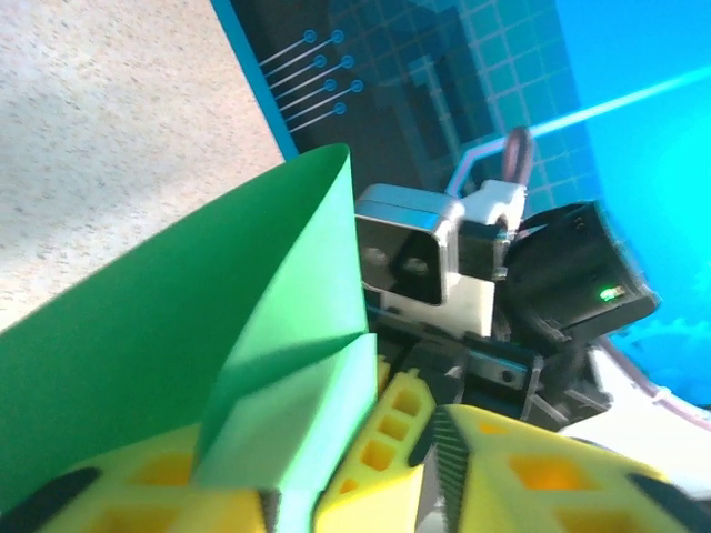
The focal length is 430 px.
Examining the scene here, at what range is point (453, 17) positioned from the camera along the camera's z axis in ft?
1.89

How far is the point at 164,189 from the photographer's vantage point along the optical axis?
0.44 m

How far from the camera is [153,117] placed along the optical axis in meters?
0.45

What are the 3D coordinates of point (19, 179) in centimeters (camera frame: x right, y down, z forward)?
(-25.0, -6.4, 31.8)

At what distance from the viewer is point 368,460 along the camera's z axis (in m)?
0.15

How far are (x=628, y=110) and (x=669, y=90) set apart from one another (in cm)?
4.2

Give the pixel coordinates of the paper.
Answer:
[168,334]

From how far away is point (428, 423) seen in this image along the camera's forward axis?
155mm

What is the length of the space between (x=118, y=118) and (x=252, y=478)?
0.44 m

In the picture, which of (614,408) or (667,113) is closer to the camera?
(614,408)

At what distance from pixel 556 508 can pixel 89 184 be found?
41.3 centimetres

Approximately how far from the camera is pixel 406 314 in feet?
0.68

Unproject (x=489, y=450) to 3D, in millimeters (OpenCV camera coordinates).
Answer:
(21, 29, 68)

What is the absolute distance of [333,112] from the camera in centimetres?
67.8

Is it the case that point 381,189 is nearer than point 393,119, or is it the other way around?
point 381,189

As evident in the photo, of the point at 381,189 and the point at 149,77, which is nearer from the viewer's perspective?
the point at 381,189

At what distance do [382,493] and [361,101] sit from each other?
612 mm

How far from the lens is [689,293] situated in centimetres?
56.4
